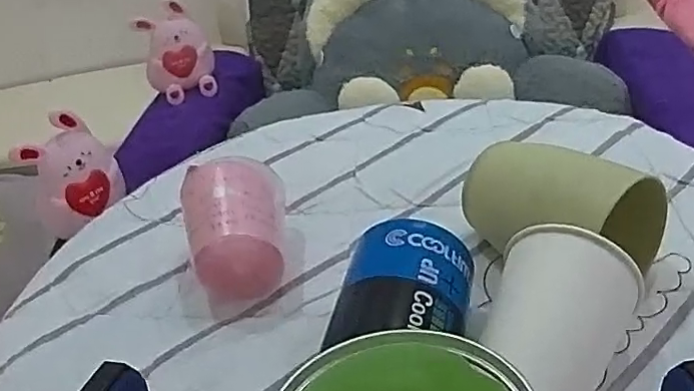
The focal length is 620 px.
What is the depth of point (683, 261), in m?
0.344
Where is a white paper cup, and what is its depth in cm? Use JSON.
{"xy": [560, 322], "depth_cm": 25.2}
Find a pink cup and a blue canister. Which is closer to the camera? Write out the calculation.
Pink cup: pixel (234, 232), depth: about 34.0 cm
Blue canister: pixel (410, 282), depth: about 27.6 cm
Compare the depths: 27.6 < 34.0
Answer: blue canister
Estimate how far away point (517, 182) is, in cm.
33.0
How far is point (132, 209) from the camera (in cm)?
44.8
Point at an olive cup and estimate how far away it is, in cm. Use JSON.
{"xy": [565, 202], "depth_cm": 30.1}
